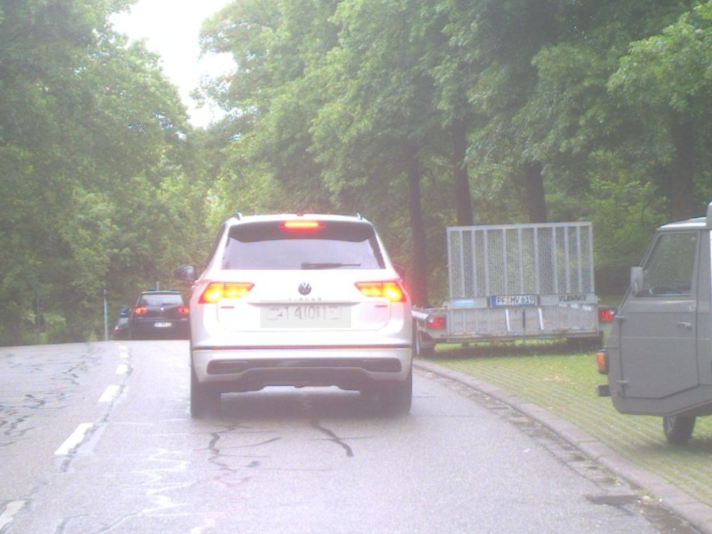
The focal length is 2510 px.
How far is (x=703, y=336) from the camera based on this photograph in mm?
15919

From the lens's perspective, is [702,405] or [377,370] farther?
[377,370]

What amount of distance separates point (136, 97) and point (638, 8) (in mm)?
33136

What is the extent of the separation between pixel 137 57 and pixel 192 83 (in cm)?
217

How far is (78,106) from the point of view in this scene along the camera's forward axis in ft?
237

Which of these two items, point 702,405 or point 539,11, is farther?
point 539,11

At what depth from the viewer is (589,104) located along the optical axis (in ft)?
135

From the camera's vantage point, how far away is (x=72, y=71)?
65800 millimetres

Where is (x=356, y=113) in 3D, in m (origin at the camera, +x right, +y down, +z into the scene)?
(0.01, -3.00, 49.51)

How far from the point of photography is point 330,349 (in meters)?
19.3

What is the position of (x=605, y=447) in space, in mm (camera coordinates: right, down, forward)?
(1695, 1214, 17052)

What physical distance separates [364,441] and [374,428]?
111 centimetres

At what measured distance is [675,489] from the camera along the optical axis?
46.1 feet

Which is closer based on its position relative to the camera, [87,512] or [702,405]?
[87,512]

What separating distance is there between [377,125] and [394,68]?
1681mm

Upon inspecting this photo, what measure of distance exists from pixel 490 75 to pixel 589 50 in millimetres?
6204

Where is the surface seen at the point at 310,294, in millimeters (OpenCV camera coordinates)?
(-350, 212, 19402)

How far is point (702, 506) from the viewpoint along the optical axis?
13254 millimetres

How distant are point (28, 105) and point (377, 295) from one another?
165 feet

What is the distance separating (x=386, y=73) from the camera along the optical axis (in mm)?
50391

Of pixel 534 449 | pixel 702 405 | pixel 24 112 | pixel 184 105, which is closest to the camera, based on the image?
pixel 702 405

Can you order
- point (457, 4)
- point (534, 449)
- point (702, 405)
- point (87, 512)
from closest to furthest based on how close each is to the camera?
1. point (87, 512)
2. point (702, 405)
3. point (534, 449)
4. point (457, 4)

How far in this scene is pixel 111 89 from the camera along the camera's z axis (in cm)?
6812
